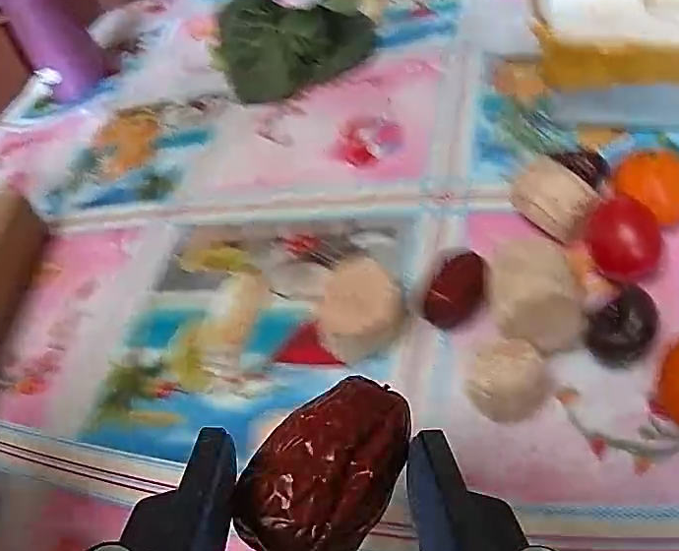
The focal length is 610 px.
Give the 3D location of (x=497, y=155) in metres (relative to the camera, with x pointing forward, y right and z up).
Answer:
(0.275, 0.075, 0.056)

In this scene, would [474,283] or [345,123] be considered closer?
[474,283]

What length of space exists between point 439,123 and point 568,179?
10.4 cm

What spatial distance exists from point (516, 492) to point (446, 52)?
280 millimetres

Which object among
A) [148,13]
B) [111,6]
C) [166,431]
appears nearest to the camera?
[166,431]

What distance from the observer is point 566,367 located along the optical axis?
0.192 metres

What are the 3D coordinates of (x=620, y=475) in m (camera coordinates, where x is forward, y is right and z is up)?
(0.161, 0.085, -0.060)

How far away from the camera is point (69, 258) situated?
12.57 inches

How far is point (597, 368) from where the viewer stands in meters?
0.188

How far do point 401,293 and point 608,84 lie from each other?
14.0cm

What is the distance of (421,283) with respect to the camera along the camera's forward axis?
0.234 m

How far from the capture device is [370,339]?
0.208 m

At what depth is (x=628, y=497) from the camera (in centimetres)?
15.5

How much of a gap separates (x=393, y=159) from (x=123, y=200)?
0.535 feet

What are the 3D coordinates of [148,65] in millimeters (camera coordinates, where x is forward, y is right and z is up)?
(503, -171, 190)

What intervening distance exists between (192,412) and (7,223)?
6.70 inches

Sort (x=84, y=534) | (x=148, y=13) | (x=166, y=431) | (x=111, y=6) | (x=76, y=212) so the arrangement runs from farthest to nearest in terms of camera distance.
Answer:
(x=111, y=6) > (x=148, y=13) > (x=76, y=212) > (x=166, y=431) > (x=84, y=534)

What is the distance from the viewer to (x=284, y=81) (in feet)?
1.209

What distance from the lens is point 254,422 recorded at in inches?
8.32

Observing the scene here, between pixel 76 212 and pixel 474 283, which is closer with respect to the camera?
pixel 474 283

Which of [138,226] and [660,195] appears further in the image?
[138,226]

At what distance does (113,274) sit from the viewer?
0.296 metres

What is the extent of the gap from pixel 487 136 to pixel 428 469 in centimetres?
21.6
